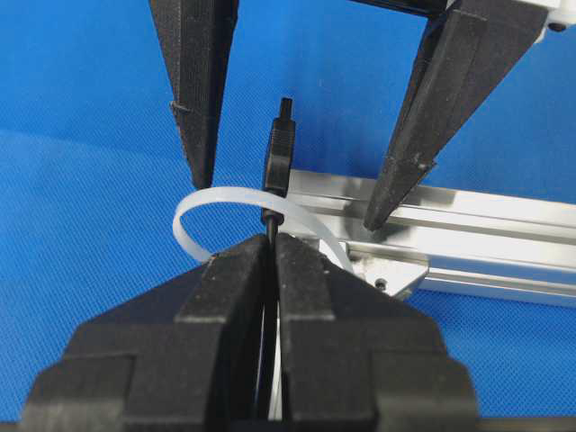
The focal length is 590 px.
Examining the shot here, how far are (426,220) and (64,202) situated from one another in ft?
0.432

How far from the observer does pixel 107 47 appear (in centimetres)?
25.6

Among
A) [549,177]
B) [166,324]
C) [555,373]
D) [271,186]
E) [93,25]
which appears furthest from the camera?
[93,25]

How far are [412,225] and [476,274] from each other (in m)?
0.027

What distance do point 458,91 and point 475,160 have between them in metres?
0.105

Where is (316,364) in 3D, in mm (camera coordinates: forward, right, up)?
(75, 4, -18)

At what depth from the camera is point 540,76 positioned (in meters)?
0.251

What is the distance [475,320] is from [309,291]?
12.1 centimetres

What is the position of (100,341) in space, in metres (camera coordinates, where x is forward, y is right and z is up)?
(0.077, -0.024, -0.015)

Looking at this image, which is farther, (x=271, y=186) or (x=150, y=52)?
(x=150, y=52)

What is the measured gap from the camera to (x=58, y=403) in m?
0.066

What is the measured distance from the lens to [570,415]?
18.7 centimetres

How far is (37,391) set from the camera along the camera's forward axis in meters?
0.068

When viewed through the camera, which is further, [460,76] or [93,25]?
[93,25]

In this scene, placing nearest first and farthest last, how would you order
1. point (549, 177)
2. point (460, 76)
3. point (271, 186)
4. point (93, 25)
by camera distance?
point (460, 76), point (271, 186), point (549, 177), point (93, 25)

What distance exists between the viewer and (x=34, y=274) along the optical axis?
0.674ft

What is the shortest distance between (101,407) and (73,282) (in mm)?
149

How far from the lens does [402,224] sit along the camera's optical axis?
0.187 metres

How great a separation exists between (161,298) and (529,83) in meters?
0.211

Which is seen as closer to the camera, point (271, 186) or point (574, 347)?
point (271, 186)

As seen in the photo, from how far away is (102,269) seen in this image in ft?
0.678

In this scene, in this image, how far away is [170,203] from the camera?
0.219 metres

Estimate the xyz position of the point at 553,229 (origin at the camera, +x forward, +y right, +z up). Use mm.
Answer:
(187, 86, -2)
